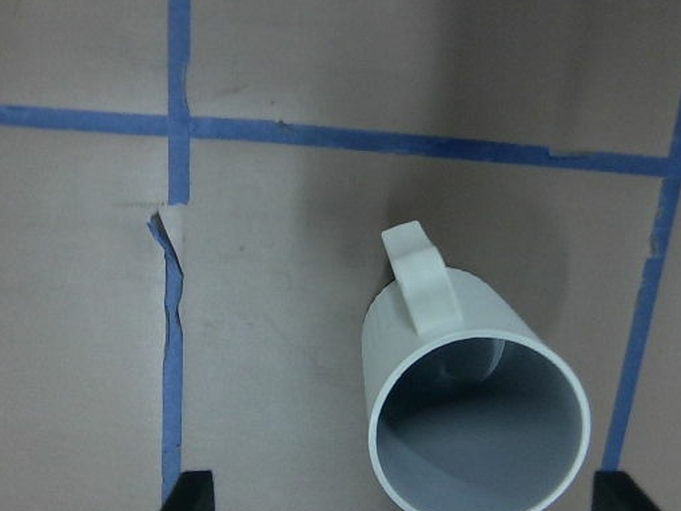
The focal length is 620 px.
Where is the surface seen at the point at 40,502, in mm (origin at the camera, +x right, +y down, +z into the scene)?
(-153, 126, 316)

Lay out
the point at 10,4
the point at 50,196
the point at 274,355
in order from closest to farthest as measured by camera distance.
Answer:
the point at 10,4, the point at 50,196, the point at 274,355

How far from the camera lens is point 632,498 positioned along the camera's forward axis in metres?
0.128

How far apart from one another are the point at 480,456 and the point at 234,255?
0.449ft

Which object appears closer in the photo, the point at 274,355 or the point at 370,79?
the point at 370,79

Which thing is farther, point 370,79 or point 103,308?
point 103,308

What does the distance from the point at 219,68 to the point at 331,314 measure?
120 mm

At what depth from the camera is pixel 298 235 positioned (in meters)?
0.280

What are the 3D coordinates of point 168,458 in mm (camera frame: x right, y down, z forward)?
(-86, 102, 311)

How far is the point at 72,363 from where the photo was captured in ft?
0.966

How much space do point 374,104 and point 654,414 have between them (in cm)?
21.4

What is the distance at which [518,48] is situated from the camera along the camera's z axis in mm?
260

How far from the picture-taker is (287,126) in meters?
0.266

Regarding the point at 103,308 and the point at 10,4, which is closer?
the point at 10,4

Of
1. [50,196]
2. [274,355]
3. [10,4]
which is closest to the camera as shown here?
[10,4]

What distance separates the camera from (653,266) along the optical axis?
29.1 cm

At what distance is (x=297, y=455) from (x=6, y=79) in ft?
0.711

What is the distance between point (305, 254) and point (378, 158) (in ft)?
0.179

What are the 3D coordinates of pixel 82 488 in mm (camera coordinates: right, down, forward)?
(-131, 119, 315)

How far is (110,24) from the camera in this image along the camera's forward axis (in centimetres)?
25.2

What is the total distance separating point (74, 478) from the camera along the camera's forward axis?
0.313 metres

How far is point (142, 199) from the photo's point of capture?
0.895ft

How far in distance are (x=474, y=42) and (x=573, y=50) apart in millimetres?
43
